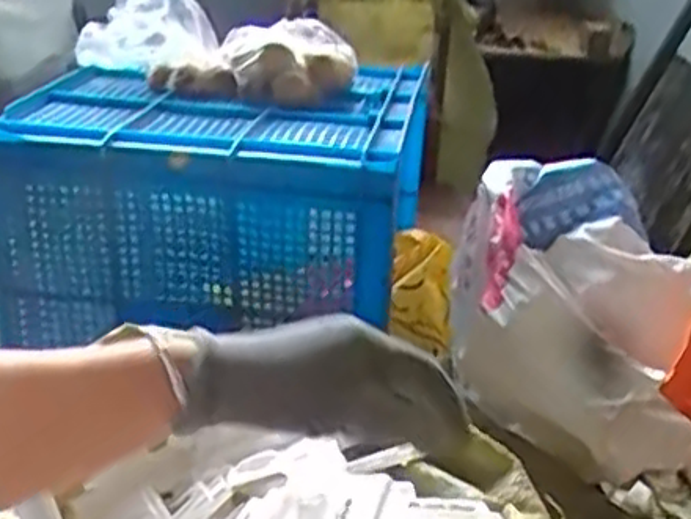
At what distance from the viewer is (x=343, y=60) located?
121.7 centimetres

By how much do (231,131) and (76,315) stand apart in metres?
0.287

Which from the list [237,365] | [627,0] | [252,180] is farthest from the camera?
[627,0]

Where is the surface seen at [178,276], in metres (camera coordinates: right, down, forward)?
(-0.196, 0.019, 1.078)

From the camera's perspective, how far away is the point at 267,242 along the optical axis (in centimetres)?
105.3

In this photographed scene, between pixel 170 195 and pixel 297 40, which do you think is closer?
pixel 170 195

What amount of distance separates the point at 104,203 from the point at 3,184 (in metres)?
0.117

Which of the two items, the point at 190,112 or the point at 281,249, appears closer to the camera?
the point at 281,249

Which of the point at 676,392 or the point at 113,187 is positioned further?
the point at 113,187

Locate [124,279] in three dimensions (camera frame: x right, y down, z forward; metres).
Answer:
(-0.261, 0.023, 1.087)

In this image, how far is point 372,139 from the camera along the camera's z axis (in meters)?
1.078

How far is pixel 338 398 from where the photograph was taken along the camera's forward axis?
0.486 meters

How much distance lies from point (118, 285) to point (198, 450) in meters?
0.378

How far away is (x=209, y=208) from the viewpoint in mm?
1032

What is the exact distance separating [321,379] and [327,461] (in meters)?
0.230

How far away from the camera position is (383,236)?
102.3 centimetres

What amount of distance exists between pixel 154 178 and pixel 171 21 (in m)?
0.315

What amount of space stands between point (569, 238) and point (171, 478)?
545 millimetres

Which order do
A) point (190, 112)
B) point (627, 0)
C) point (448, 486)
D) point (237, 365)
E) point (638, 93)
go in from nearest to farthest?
point (237, 365) < point (448, 486) < point (190, 112) < point (638, 93) < point (627, 0)

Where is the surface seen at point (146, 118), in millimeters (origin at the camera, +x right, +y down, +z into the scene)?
(-251, -177, 1161)

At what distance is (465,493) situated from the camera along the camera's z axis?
0.717 meters

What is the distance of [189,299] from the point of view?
1.088 meters

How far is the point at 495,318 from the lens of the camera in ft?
3.278
